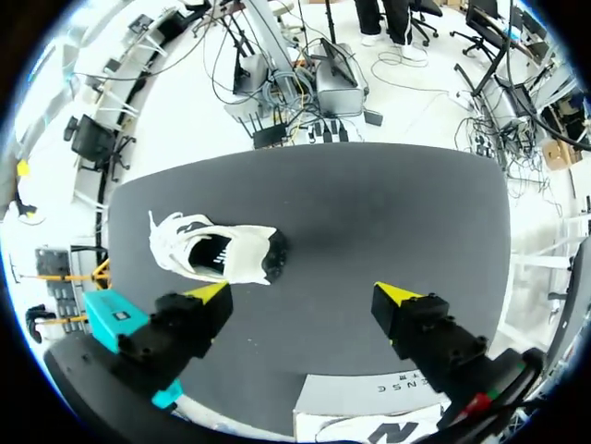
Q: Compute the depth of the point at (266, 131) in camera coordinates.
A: Approximately 41.4 inches.
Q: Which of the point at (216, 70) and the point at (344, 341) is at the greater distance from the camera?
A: The point at (216, 70).
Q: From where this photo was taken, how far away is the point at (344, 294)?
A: Approximately 10.9 inches.
